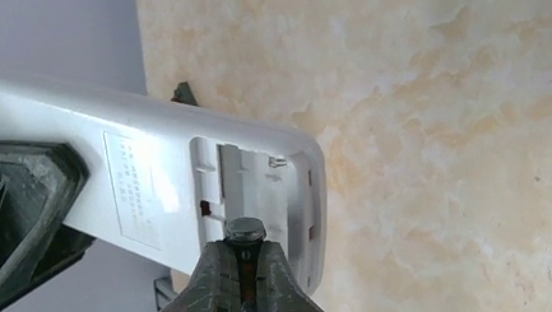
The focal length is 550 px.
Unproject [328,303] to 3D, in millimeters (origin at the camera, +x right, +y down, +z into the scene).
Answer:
(42, 119, 440)

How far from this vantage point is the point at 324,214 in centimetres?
15.1

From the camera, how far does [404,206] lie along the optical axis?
35.3 cm

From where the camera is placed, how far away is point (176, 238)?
6.60 inches

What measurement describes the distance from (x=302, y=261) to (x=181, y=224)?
4.0 centimetres

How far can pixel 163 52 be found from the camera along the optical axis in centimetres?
62.3

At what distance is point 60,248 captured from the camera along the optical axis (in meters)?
0.22

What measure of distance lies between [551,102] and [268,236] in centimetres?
17.8

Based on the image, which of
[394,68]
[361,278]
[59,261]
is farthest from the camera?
[361,278]

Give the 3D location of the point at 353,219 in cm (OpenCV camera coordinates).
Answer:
(5.6, 4.6, 39.7)

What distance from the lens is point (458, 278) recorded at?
325mm

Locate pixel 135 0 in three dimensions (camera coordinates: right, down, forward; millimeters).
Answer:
(-168, -186, 662)

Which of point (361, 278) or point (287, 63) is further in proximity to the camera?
point (287, 63)

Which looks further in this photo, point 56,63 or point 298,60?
point 56,63

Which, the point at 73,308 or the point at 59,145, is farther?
the point at 73,308

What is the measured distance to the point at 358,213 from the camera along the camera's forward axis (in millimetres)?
390

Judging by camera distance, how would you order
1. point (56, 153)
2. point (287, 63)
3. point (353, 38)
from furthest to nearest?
point (287, 63), point (353, 38), point (56, 153)

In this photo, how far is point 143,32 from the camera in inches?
26.00

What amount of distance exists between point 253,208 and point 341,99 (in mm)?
244

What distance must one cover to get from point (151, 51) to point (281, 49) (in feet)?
0.87

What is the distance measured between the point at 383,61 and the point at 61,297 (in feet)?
1.85

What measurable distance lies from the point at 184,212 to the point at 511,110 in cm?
19.1

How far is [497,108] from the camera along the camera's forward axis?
285 millimetres
